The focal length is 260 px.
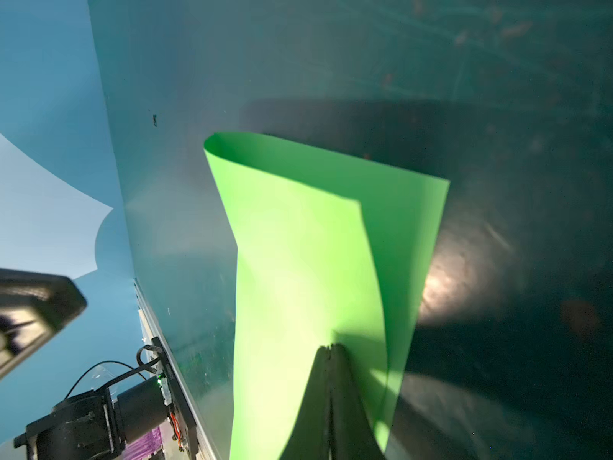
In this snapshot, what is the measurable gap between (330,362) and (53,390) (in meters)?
0.84

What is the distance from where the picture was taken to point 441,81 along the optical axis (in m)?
0.05

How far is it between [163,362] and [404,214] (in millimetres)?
490

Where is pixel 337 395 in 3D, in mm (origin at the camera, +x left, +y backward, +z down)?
(-9, -73, 42)

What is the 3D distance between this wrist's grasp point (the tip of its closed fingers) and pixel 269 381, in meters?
0.06

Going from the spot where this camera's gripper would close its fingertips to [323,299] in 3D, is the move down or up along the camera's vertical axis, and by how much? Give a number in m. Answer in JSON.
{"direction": "up", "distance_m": 0.023}

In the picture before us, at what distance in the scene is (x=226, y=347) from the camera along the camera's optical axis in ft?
0.63

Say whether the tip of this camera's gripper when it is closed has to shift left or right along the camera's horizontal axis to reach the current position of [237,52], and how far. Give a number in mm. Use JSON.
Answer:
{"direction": "left", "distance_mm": 33}

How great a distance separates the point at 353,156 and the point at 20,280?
10.9 cm

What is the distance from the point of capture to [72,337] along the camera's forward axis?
24.44 inches

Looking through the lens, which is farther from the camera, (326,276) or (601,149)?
(326,276)

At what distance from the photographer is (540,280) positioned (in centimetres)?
4.4

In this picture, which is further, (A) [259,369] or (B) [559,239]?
(A) [259,369]

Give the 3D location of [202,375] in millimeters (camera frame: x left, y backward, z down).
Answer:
(100, -270, 132)

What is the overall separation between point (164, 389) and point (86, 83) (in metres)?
0.49

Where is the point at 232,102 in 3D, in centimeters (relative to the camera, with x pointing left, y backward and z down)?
(3.1, -10.9, -5.1)

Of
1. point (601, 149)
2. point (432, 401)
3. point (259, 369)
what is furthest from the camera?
point (259, 369)

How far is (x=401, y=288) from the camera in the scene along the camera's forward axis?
6.6cm

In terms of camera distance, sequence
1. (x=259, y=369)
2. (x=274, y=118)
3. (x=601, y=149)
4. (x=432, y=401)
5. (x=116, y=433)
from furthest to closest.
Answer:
1. (x=116, y=433)
2. (x=259, y=369)
3. (x=274, y=118)
4. (x=432, y=401)
5. (x=601, y=149)

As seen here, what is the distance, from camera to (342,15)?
60 mm

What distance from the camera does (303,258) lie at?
0.09m

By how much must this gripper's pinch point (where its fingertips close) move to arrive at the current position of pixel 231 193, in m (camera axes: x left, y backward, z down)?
(0.038, -0.014, -0.059)

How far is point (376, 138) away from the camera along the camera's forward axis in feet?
0.20

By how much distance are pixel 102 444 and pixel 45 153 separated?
1.454 feet

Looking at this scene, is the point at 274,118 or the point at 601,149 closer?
the point at 601,149

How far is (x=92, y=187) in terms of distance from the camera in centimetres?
53.4

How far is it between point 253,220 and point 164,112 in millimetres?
137
